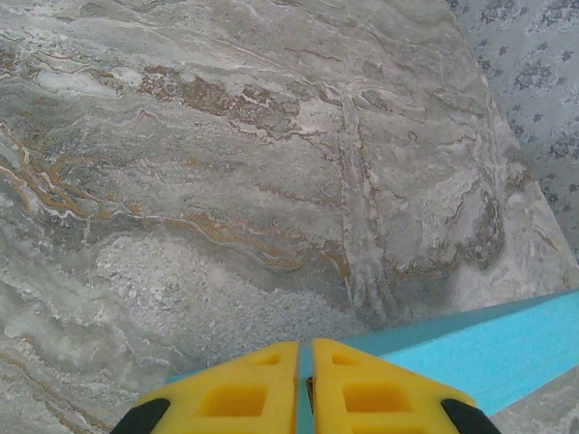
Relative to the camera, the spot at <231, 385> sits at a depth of 7.0 cm.
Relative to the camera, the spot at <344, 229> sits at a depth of 29.1 cm.
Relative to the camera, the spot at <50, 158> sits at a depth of 19.9 cm.
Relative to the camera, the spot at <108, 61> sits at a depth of 23.3 cm.
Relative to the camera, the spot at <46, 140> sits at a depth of 20.0 cm.
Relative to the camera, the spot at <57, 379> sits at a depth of 17.0 cm.
